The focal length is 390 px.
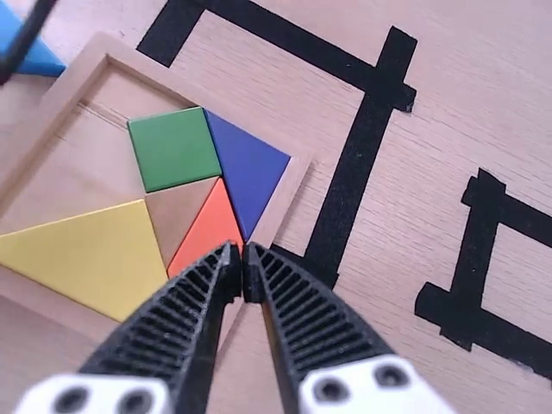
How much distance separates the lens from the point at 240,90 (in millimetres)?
206

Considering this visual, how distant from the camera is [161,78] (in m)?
0.192

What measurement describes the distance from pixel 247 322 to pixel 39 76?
0.150 metres

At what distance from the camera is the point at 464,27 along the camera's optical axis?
0.827ft

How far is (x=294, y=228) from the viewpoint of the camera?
193 millimetres

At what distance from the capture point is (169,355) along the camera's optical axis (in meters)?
0.084

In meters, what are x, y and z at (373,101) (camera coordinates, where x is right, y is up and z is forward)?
(0.058, 0.057, 0.222)

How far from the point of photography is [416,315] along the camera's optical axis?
0.195 m

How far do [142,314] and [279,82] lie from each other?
154 mm

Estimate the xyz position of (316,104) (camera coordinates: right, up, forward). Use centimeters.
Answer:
(2.5, 5.3, 21.4)

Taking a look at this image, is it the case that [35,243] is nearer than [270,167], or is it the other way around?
[35,243]

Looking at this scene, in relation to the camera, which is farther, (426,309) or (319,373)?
(426,309)

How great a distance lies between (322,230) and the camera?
0.643 feet

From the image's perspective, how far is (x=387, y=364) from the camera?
3.11 inches

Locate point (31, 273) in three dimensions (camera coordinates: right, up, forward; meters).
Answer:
(-0.095, -0.029, 0.157)

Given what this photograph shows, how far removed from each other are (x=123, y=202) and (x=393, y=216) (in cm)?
13.5

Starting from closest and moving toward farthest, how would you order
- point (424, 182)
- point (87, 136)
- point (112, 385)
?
point (112, 385)
point (87, 136)
point (424, 182)

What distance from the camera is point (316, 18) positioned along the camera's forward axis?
0.229 m

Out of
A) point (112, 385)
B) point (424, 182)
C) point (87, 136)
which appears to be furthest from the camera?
point (424, 182)

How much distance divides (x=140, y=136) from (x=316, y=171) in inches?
3.48

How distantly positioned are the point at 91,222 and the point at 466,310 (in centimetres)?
18.5

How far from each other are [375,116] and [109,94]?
0.140 meters
